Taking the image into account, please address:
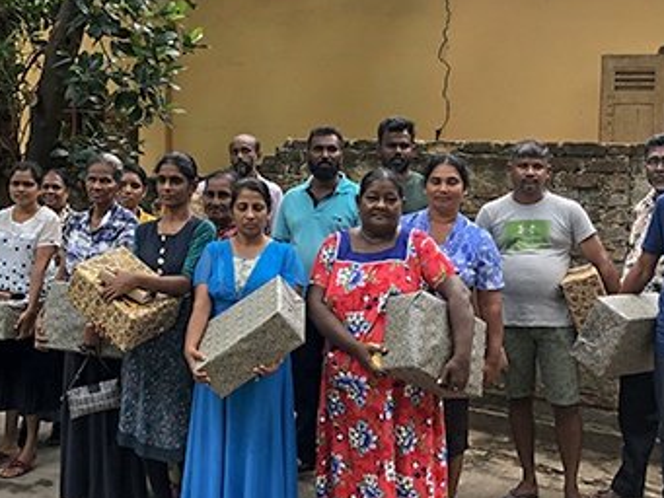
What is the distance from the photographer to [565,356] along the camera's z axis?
14.3 feet

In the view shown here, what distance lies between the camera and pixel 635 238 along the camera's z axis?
4.64 meters

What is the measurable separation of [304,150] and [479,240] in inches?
108

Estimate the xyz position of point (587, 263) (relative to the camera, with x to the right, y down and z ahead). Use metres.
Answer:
(1.24, 0.07, 4.72)

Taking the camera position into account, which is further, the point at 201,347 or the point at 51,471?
the point at 51,471

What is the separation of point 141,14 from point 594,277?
151 inches

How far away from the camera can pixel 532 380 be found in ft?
14.7

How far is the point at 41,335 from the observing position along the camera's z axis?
171 inches

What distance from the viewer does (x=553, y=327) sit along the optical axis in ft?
14.3

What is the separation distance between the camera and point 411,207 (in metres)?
4.83

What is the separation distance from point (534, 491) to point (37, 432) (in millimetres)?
2652

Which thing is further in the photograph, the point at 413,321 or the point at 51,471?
the point at 51,471

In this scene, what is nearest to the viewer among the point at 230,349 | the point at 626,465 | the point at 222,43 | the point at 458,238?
the point at 230,349

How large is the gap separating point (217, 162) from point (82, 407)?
573cm

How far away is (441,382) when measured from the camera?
3.44 m

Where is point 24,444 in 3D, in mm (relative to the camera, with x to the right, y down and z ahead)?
(-1742, 1112, 5102)

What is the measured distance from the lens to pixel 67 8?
6.49 metres

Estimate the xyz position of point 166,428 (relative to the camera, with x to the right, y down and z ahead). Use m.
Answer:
(-0.69, 0.75, 3.80)

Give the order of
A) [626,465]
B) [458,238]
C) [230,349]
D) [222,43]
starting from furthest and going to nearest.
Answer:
[222,43] > [626,465] > [458,238] > [230,349]

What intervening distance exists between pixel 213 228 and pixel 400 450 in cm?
119

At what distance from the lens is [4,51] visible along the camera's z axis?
663 cm

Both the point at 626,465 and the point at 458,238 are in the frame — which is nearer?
the point at 458,238

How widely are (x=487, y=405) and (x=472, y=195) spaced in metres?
1.33
